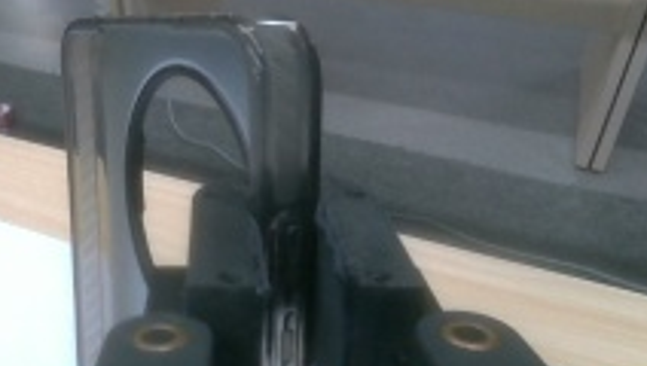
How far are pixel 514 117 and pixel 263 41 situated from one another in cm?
178.4

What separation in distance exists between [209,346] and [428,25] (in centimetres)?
227.0

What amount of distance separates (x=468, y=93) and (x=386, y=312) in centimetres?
187.9

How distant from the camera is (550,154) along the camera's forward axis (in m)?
1.68

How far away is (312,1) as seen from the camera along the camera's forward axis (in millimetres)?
2349

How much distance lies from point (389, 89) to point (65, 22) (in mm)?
1082

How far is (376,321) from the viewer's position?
0.261ft

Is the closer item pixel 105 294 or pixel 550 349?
pixel 105 294

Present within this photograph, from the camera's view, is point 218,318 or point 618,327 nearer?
point 218,318

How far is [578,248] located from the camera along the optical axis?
153.8 centimetres

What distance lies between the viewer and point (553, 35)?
2.23 m

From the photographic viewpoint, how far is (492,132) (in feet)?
5.73

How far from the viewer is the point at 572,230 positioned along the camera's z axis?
1.56 meters

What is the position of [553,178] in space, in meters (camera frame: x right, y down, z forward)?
(0.511, -0.010, 1.600)

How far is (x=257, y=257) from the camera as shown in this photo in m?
0.09

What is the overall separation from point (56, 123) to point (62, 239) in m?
1.38

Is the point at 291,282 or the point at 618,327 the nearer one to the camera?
the point at 291,282

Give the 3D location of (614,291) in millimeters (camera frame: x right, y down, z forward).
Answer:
(149, 56, 371)

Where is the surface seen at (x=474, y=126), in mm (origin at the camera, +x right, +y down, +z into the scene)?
(371, -142, 1758)

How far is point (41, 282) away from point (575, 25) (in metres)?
1.36

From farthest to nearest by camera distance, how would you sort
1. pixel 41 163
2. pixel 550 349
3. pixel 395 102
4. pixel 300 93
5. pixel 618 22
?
pixel 395 102 > pixel 618 22 > pixel 41 163 > pixel 550 349 > pixel 300 93

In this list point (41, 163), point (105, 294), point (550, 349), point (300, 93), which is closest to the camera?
point (300, 93)

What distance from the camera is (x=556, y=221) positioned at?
1.57 metres
